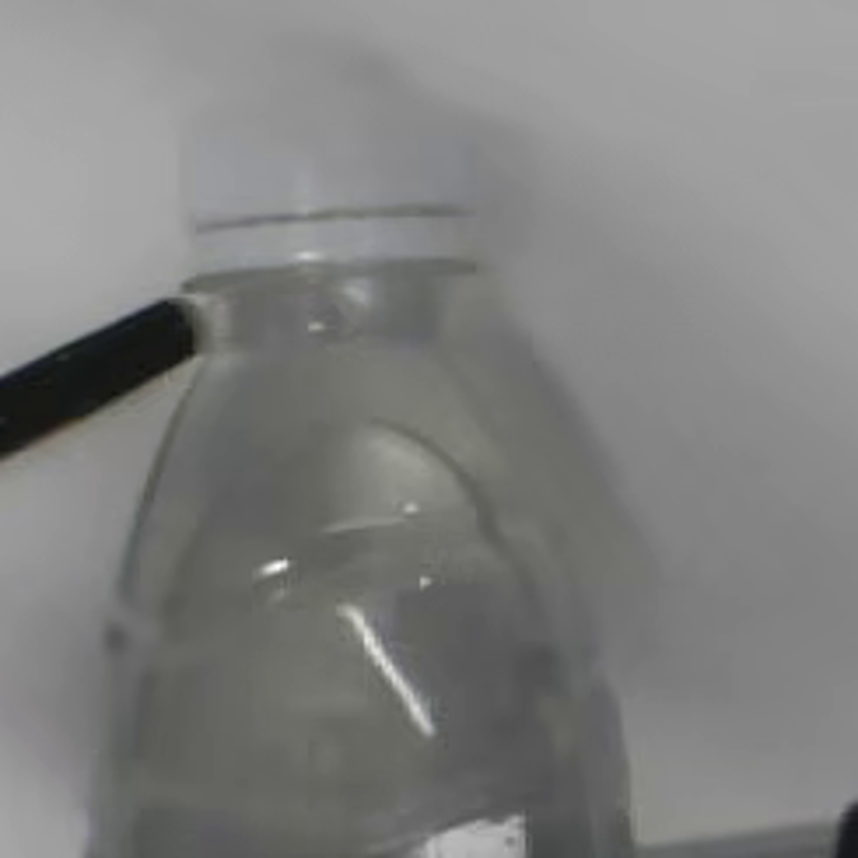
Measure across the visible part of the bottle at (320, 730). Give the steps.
True size ~ 6.4 cm
Opposite edges: (106, 741), (613, 717)
Apparent size = sqrt((613 - 106)**2 + (741 - 717)**2) = 508 px
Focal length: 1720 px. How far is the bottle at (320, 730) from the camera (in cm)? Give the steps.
Distance = focal length * true size / apparent size = 1720 * 6.4 / 508 = 21.7 cm
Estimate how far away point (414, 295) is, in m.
0.215
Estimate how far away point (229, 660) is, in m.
0.213
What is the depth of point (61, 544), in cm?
21.4
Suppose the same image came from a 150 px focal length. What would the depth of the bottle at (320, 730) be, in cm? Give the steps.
Distance = focal length * true size / apparent size = 150 * 6.4 / 508 = 1.9 cm
